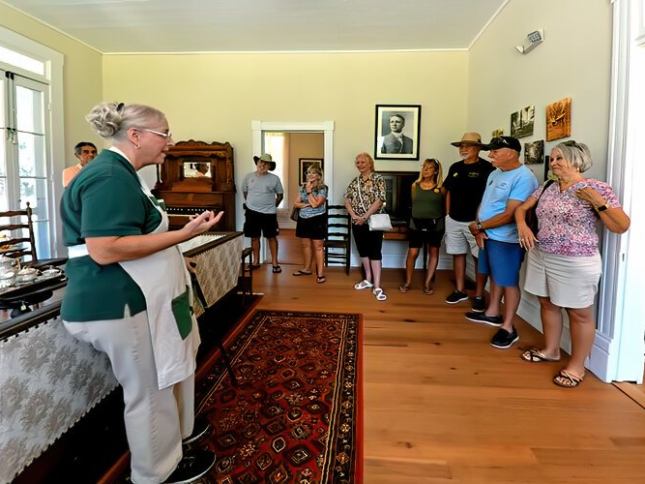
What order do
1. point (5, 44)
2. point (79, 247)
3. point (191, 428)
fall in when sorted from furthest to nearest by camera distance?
1. point (5, 44)
2. point (191, 428)
3. point (79, 247)

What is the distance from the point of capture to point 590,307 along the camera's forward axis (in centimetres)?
249

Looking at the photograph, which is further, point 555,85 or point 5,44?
point 5,44

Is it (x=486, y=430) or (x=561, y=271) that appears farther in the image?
(x=561, y=271)

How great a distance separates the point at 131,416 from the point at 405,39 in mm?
5358

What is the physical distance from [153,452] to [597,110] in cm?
308

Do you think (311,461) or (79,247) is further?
(311,461)

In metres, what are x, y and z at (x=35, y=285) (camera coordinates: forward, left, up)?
(2.00, 1.37, -0.21)

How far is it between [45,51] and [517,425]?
594cm

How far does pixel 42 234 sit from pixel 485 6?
563 centimetres

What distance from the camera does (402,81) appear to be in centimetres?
590

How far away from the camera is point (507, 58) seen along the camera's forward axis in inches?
171

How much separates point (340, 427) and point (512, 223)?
6.36 ft

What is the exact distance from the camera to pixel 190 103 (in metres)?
6.10

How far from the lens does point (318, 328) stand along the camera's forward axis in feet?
11.2

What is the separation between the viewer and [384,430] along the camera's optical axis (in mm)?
2055

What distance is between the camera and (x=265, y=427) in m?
2.05

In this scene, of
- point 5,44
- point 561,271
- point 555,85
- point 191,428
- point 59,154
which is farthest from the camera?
point 59,154

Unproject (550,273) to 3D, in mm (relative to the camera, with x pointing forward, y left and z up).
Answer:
(2592, -1366, -188)

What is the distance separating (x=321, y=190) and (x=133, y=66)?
3502 millimetres

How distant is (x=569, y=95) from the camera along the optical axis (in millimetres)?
3092

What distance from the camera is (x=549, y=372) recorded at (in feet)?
8.89

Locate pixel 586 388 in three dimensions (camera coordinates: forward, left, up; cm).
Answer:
(251, -153, -85)
